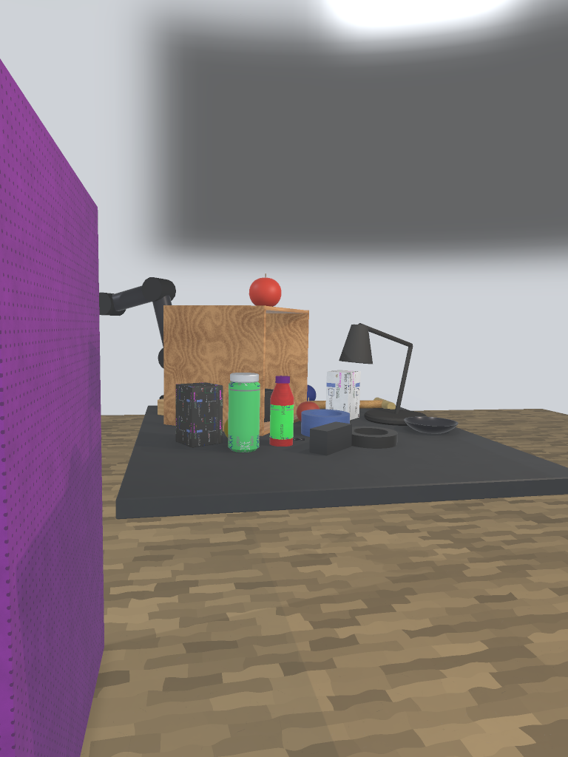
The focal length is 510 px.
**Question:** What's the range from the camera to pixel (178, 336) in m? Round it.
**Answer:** 1.2

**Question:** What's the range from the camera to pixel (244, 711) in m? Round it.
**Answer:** 1.3

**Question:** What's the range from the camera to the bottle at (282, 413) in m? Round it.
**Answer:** 1.0

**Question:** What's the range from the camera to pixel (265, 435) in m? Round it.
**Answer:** 1.1

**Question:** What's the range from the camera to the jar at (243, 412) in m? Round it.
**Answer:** 1.0

